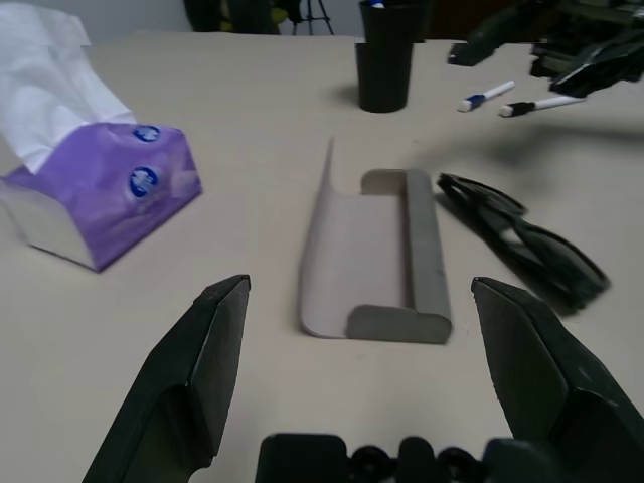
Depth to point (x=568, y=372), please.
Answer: Measured from the camera, point (x=568, y=372) is 0.074 m away.
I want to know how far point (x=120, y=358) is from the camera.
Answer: The distance from the camera to point (x=120, y=358) is 0.229 m.
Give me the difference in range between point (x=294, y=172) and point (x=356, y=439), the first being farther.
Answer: Along the optical axis, point (x=294, y=172) lies beyond point (x=356, y=439) by 0.199 m.
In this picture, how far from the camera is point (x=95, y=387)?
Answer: From the viewpoint of this photo, point (x=95, y=387) is 0.215 m away.
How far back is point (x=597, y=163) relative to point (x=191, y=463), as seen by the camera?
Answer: Point (x=597, y=163) is farther from the camera than point (x=191, y=463) by 0.271 m.
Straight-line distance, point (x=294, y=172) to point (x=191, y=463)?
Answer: The segment joining point (x=294, y=172) and point (x=191, y=463) has a length of 0.323 m.
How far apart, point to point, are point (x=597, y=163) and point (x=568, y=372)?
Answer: Measured in 3D, the distance from point (x=597, y=163) to point (x=568, y=372) is 0.355 m.
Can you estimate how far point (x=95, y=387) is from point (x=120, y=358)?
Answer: The actual distance between point (x=120, y=358) and point (x=95, y=387) is close to 0.020 m.
